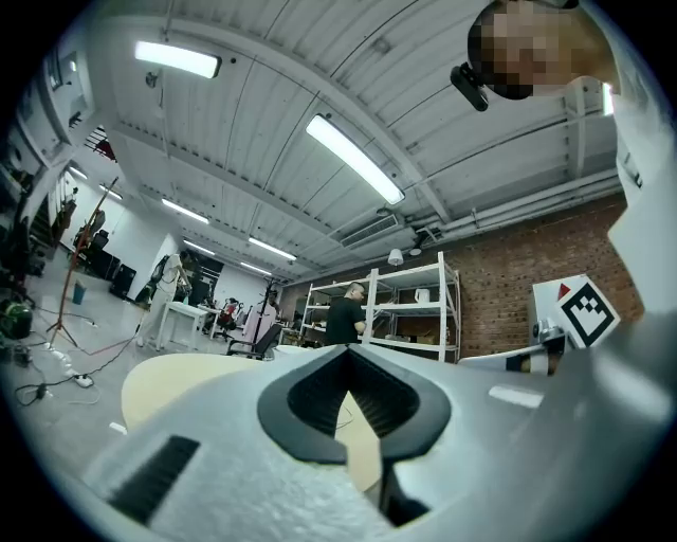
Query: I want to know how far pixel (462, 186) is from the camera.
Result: I'd say 1.69 m.
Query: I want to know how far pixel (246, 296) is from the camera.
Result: I'd say 4.77 m.
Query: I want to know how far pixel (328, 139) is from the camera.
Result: I'd say 1.19 m.
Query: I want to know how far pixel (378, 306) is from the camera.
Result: I'd say 2.09 m.
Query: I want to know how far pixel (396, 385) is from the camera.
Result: I'd say 0.06 m.
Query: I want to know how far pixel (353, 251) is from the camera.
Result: I'd say 3.21 m.
